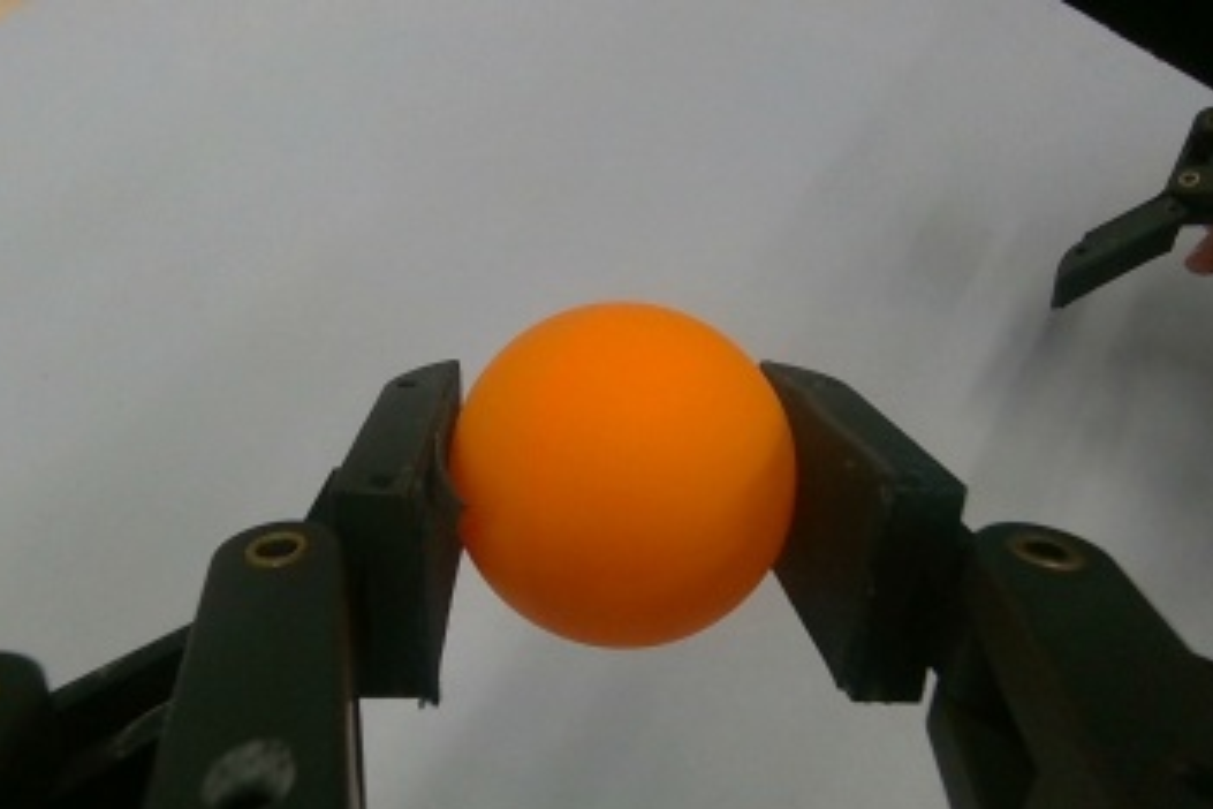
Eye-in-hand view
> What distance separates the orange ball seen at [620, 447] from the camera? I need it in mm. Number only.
83
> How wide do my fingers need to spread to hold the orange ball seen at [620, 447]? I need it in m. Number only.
0.041
